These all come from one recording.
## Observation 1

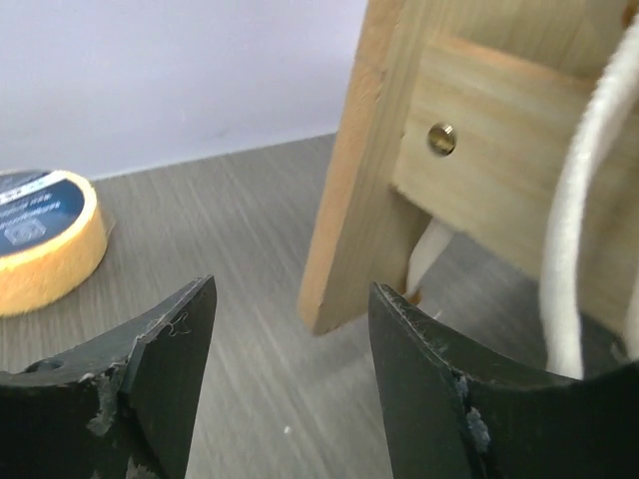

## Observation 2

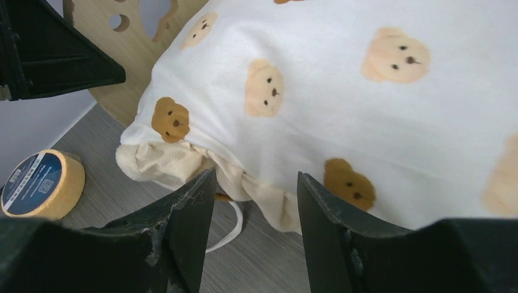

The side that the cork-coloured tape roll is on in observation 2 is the left.
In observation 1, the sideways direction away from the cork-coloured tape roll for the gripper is right.
